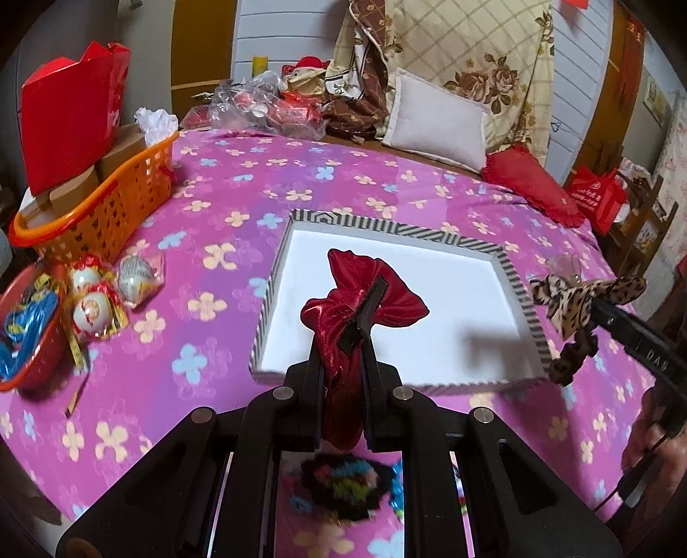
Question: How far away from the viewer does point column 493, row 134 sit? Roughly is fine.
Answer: Close to 85 cm.

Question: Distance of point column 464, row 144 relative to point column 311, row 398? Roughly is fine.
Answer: roughly 101 cm

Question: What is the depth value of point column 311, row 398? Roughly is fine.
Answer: I'd say 8 cm.

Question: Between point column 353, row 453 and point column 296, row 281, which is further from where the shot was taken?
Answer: Point column 296, row 281.

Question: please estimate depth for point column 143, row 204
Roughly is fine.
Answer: The depth is 33 cm.

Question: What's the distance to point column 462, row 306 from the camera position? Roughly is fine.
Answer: 32 cm.

